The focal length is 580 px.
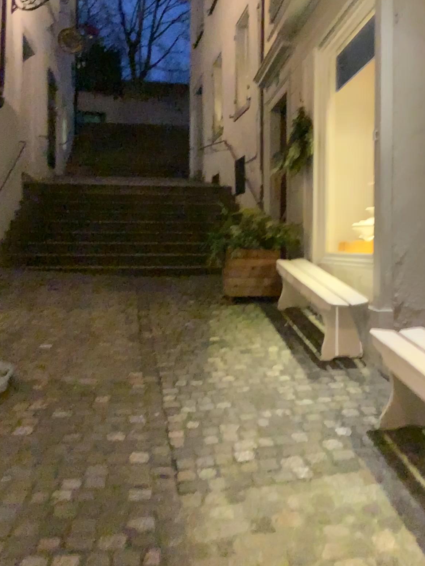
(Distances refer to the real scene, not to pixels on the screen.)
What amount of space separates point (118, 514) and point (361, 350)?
2215mm

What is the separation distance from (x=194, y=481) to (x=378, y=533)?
2.55 feet

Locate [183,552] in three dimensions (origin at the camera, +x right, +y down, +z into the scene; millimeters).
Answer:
(-97, 922, 2039)

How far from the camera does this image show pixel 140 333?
4.75 metres

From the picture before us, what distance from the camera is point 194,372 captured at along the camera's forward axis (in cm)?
386

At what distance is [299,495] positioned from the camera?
2339 mm

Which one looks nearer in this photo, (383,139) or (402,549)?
(402,549)

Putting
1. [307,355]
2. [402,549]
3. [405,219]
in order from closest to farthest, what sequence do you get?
[402,549] < [405,219] < [307,355]

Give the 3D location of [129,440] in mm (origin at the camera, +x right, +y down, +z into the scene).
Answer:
(-403, 764, 2875)

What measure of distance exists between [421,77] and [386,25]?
401mm

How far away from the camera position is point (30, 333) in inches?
180

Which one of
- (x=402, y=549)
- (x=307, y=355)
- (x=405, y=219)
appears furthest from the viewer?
(x=307, y=355)

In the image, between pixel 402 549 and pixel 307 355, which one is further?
pixel 307 355

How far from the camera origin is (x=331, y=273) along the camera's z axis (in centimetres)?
473

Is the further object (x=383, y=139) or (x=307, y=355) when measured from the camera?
(x=307, y=355)

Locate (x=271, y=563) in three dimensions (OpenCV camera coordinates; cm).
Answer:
(20, 92, 196)

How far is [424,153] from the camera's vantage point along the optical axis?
143 inches

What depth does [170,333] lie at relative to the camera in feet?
15.6

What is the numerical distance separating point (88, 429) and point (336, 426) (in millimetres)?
1249

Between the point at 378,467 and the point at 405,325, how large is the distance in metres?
1.41

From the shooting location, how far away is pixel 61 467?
2.59 metres

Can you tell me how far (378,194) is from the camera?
381 cm

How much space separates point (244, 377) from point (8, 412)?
1404 mm
